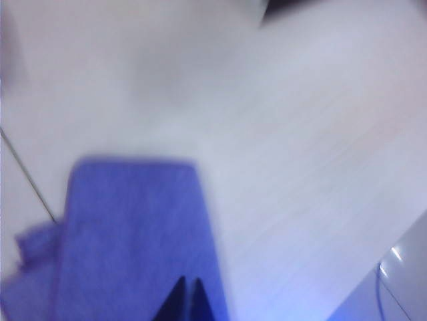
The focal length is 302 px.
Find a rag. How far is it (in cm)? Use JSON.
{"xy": [133, 234], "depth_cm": 27.3}
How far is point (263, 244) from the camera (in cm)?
31.7
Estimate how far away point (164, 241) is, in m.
0.28
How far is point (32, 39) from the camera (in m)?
0.31
